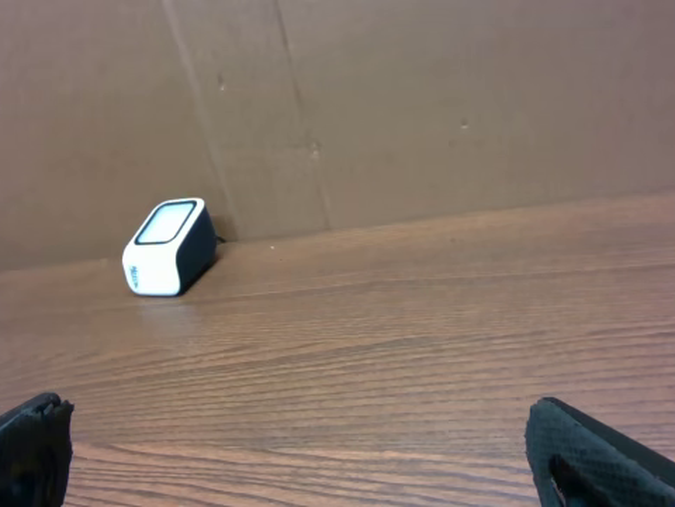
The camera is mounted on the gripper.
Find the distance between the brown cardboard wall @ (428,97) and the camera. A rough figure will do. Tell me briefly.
The depth of the brown cardboard wall @ (428,97) is 55 centimeters.

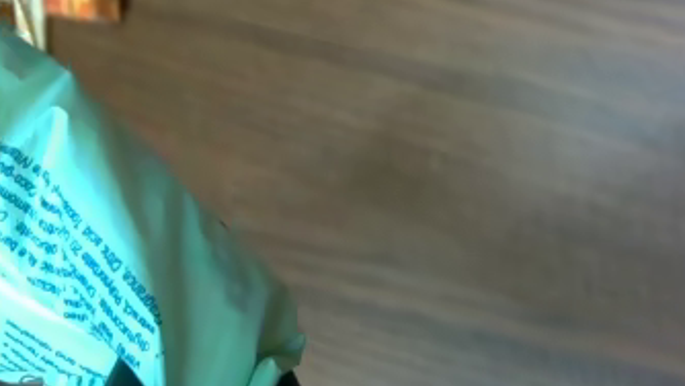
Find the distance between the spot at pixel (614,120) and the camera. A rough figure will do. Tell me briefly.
The depth of the spot at pixel (614,120) is 29 centimeters.

